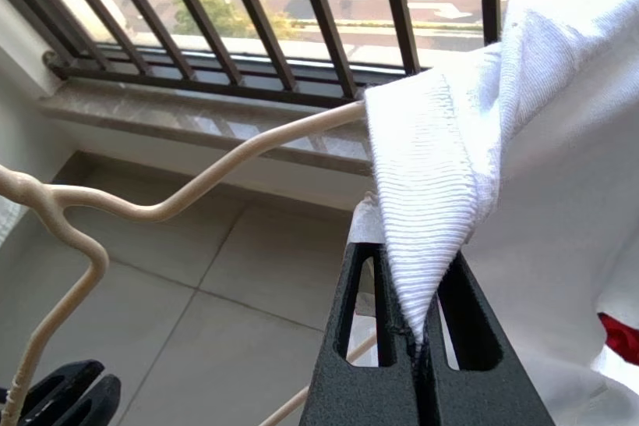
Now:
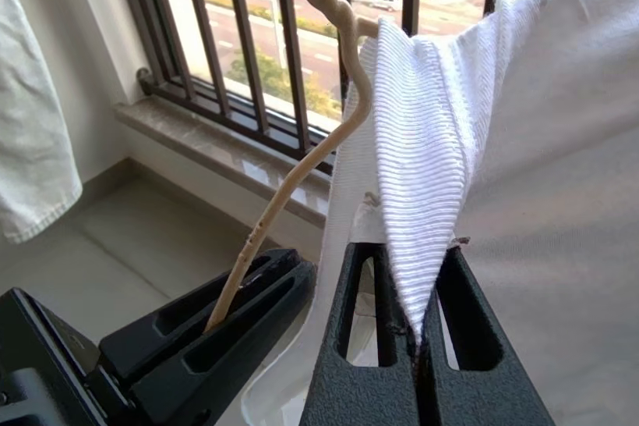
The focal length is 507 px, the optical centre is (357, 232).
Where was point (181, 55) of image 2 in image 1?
[78, 25]
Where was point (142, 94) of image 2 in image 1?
[59, 80]
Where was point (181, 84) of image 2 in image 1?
[90, 56]
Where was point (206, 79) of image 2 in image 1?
[112, 40]
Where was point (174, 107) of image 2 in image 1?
[94, 83]
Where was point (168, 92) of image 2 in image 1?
[82, 69]
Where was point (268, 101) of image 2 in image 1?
[183, 42]
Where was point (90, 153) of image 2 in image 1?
[34, 159]
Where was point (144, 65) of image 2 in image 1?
[46, 48]
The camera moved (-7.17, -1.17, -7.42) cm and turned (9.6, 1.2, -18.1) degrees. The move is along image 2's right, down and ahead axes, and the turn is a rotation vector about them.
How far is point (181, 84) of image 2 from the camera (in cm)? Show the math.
In image 1: (90, 56)
Lens distortion: small
Without the rotation = (90, 56) rotated by (-9.6, -1.2, 18.1) degrees = (144, 73)
Parallax in x = 144 − 181 = -37 px
Pixels from centre = 144 − 357 = -213 px
Depth = (focal length × move right − pixels from centre × move ahead) / parallax = (507 × (-7.17) − (-213) × (-7.42)) / (-37) = (-3635.19 − 1580.46) / (-37) = -5215.65 / (-37) = 141.0 cm
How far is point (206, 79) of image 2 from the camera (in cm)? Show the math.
In image 1: (112, 40)
Lens distortion: small
Without the rotation = (112, 40) rotated by (-9.6, -1.2, 18.1) degrees = (169, 66)
Parallax in x = 169 − 206 = -37 px
Pixels from centre = 169 − 357 = -188 px
Depth = (focal length × move right − pixels from centre × move ahead) / parallax = (507 × (-7.17) − (-188) × (-7.42)) / (-37) = (-3635.19 − 1394.96) / (-37) = -5030.15 / (-37) = 135.9 cm
